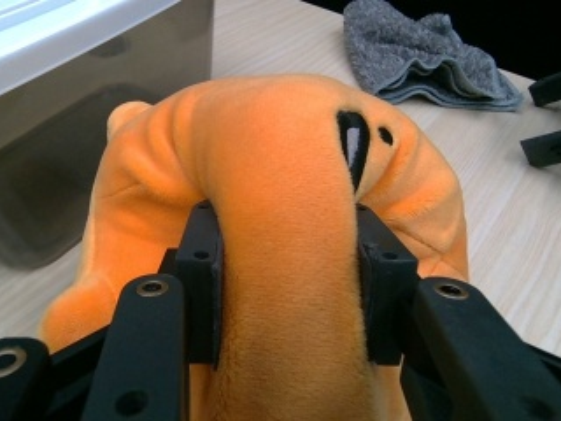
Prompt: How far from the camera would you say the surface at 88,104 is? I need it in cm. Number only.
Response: 18.8

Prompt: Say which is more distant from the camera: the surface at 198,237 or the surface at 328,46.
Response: surface at 328,46

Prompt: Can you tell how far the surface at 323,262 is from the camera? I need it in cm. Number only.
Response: 8.1

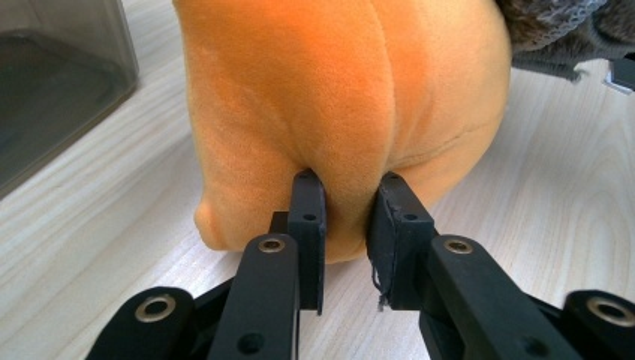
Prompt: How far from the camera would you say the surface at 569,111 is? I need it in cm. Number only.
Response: 23.6

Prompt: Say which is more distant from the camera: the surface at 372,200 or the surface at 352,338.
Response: surface at 352,338

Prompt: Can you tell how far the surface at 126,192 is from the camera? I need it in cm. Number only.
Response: 16.2

